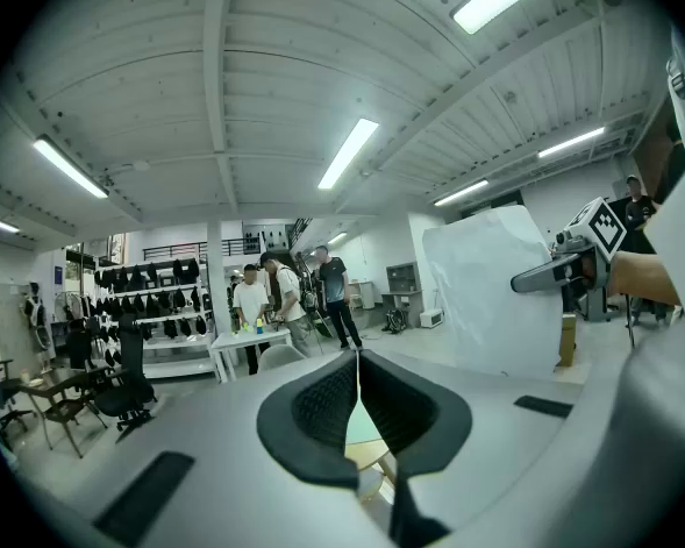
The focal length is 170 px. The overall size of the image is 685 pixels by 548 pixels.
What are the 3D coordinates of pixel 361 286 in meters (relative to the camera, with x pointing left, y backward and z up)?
(-0.499, -4.701, -0.347)

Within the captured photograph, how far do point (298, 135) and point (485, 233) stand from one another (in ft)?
7.232

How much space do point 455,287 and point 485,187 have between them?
516.1cm

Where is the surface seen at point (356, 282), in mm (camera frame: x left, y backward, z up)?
(-400, -5035, -236)

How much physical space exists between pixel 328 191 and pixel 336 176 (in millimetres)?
1207

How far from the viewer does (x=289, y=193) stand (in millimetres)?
2996

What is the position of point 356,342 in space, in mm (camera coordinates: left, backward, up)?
(-217, -2721, -1104)

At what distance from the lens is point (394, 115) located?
4.872 feet

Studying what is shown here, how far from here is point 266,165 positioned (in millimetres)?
2103

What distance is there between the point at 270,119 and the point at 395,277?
3689 millimetres

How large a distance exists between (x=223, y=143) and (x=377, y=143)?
1.814 metres

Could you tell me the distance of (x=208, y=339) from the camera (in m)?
2.202

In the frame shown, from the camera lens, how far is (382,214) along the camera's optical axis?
4.240 m

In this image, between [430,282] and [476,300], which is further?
[430,282]

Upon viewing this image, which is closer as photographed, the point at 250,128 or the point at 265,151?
the point at 250,128

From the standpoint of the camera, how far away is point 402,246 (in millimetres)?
3796

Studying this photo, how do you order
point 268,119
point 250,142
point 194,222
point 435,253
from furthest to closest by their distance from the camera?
point 194,222 > point 250,142 > point 268,119 > point 435,253

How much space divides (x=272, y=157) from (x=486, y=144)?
3168 mm

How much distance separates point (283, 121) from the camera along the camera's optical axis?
1.423 m

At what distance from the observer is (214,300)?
2626mm

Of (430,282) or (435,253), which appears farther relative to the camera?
(430,282)

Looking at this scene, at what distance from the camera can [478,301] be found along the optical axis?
0.753ft

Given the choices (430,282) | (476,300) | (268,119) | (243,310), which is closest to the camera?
(476,300)
